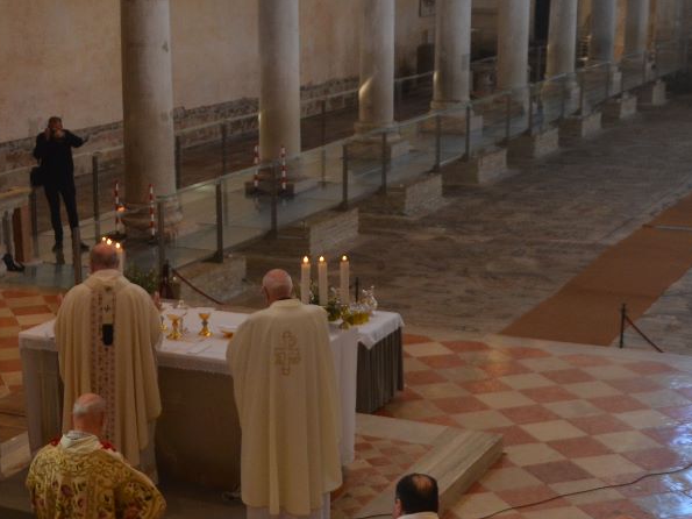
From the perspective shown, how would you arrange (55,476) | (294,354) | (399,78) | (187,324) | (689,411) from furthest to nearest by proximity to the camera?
(399,78) → (689,411) → (187,324) → (294,354) → (55,476)

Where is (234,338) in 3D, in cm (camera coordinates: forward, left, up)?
(803, 64, -45)

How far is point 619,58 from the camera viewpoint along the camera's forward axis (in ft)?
115

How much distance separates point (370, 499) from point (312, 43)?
24.2m

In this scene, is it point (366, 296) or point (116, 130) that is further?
point (116, 130)

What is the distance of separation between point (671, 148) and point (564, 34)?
3467 mm

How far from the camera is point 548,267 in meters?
17.9

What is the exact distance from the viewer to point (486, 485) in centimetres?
974

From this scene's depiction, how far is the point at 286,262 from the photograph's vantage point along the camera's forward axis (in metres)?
17.5

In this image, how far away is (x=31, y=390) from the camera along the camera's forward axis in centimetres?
908

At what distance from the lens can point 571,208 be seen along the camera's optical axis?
2176 centimetres

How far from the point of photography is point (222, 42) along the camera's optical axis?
29.1m

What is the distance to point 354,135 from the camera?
22.4 m

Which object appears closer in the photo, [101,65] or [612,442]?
[612,442]

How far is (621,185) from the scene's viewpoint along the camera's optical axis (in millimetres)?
23908

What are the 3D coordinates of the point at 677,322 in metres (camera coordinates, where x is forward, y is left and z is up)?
(15.26, -3.49, -0.69)

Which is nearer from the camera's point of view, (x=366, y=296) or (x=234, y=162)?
(x=366, y=296)

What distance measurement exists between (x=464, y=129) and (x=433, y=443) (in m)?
14.7

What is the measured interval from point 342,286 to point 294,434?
8.74 ft

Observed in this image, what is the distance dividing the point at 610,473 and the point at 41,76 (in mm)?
15572

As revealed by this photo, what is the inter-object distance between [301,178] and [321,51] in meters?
13.5

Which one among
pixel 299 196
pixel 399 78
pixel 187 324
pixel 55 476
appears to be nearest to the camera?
pixel 55 476

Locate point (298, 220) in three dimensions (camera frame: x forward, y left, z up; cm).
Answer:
(1879, 65, 51)
